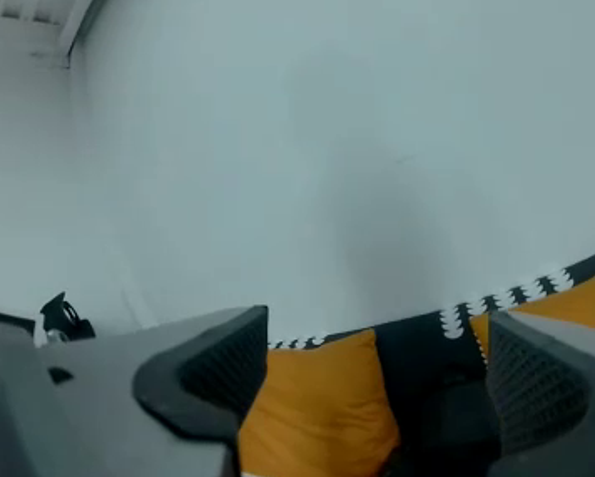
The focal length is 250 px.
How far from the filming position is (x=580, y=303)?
0.834 ft

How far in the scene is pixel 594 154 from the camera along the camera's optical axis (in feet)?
0.816

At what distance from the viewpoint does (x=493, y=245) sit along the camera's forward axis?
16.61 inches

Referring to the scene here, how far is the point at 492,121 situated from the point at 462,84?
97 mm

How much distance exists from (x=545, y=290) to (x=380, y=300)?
15.07 inches

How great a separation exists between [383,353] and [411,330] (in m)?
0.091

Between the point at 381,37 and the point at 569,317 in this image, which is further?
the point at 381,37

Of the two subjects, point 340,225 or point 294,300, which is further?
point 294,300

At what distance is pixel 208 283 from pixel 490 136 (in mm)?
989

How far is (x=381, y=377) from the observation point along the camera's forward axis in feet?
1.803

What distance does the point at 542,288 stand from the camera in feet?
1.191

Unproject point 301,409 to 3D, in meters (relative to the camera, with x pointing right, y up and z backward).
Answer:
(-0.010, -0.403, -0.570)

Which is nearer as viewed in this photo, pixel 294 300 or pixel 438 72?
pixel 438 72

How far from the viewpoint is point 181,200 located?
2.991 feet

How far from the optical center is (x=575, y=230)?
313 millimetres

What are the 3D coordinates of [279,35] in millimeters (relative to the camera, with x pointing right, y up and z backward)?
(-76, 503, -534)

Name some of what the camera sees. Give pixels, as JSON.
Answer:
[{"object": "backpack", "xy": [442, 442]}]

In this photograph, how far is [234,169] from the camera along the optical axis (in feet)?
2.392
